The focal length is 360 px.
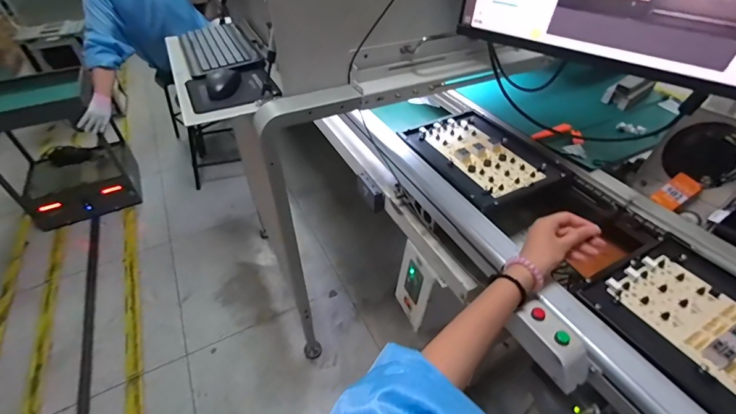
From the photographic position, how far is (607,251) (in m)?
0.71

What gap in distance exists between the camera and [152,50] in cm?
177.3

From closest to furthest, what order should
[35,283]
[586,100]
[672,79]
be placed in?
[672,79] → [586,100] → [35,283]

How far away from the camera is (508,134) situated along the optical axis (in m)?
0.83

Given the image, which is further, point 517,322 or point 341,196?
point 341,196

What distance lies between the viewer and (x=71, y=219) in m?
1.77

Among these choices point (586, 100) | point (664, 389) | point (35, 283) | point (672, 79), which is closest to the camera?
point (664, 389)

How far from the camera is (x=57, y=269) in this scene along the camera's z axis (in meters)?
1.57

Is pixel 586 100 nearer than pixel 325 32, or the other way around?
pixel 325 32

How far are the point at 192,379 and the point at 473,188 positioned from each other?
1135 millimetres

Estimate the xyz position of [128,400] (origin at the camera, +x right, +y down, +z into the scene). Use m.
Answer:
(-0.784, 0.632, 1.174)

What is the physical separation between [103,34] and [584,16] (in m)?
1.83

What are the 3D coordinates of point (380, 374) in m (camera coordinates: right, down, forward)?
(0.012, 0.161, 0.344)

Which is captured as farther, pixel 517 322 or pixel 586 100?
pixel 586 100

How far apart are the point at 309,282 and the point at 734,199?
4.069ft

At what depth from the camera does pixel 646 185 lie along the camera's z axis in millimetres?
692

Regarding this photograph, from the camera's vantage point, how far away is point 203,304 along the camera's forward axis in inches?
56.59

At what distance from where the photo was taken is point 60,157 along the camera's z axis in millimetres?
1845

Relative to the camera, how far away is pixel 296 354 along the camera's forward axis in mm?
1241

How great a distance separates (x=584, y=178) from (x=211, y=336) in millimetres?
1295

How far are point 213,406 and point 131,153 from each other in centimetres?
164.4

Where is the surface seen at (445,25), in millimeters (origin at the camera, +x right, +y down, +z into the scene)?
(156, -366, 723)

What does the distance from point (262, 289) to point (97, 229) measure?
959mm
